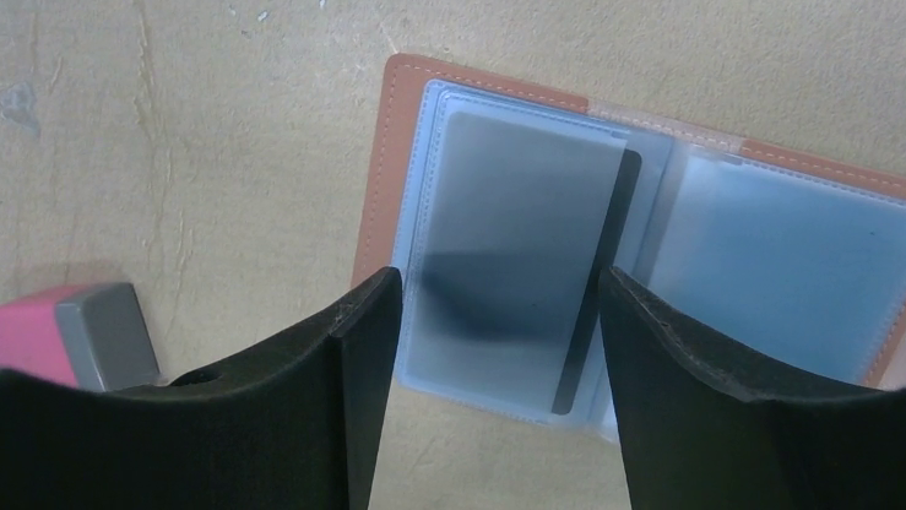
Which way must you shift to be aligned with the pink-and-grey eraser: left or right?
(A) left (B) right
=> (A) left
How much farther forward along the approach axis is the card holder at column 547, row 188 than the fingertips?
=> 1.0 in
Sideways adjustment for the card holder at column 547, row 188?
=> right 0.5 in
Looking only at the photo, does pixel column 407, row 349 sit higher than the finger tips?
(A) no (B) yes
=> (A) no
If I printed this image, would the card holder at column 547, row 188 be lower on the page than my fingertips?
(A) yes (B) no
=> (B) no
